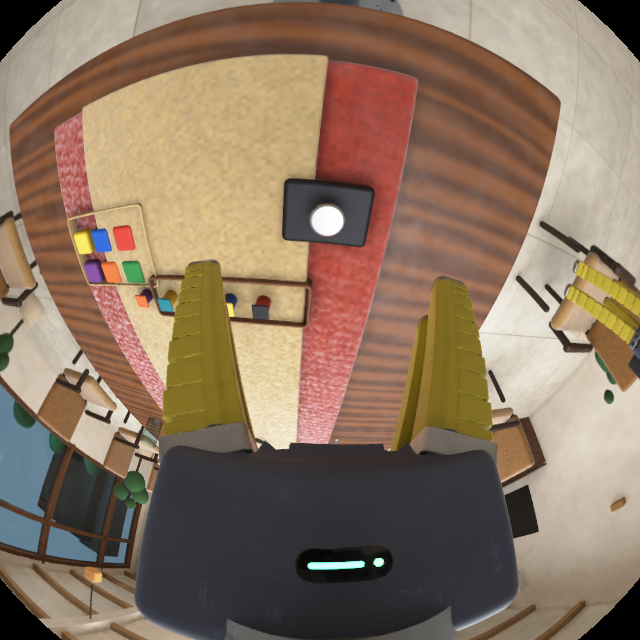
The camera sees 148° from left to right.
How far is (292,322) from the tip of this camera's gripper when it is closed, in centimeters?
29.9

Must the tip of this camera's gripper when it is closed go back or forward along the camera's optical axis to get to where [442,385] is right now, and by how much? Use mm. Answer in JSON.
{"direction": "back", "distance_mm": 73}

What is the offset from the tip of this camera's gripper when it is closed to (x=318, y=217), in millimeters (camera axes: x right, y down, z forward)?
(-6, -109, 136)

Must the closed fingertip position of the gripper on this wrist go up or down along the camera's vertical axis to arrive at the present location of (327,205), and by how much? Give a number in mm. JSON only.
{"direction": "up", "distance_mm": 121}

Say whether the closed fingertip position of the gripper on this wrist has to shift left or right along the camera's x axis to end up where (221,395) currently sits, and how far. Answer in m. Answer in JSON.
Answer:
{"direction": "left", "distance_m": 0.033}

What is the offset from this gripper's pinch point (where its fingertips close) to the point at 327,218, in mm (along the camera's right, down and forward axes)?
(5, -108, 137)

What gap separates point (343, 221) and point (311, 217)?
0.039m

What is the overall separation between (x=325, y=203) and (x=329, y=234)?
4.0cm

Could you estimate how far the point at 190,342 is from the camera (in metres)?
0.078

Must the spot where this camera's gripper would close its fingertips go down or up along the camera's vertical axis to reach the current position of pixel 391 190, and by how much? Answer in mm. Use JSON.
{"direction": "up", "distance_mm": 165}

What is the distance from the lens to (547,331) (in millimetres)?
1574

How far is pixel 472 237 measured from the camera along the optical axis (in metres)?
0.362

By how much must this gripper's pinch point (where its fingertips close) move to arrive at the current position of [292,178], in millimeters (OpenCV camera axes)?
(-40, -166, 134)

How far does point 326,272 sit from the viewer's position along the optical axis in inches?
15.43

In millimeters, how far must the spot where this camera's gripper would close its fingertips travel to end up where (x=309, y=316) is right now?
276

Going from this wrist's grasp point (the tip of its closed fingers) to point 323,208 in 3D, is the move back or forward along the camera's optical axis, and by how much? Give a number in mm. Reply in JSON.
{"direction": "forward", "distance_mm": 128}

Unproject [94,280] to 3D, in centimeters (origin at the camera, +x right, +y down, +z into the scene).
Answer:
(-47.9, -8.4, 36.7)

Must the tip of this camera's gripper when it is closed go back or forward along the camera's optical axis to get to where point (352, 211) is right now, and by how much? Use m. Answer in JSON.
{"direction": "forward", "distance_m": 0.156}

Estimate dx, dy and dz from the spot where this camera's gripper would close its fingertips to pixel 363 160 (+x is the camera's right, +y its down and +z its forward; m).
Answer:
(0.053, -0.196, 0.131)

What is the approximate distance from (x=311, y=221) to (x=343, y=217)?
1.54 inches
